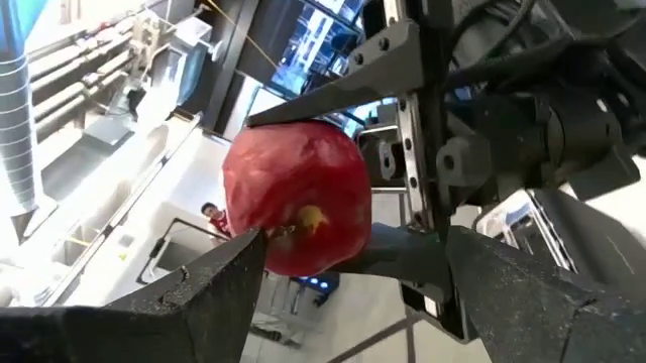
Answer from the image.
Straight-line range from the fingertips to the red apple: 1.2 inches.
